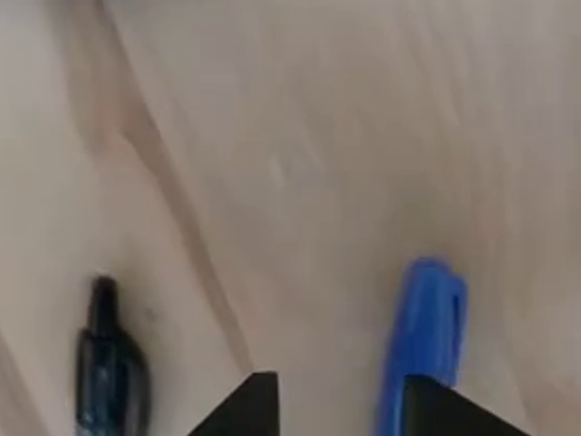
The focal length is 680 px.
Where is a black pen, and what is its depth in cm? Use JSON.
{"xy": [110, 363], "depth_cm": 13.3}
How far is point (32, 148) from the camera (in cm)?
12.7
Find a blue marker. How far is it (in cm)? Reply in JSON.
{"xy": [424, 340], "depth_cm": 12.3}
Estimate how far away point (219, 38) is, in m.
0.118
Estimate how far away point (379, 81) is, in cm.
11.8
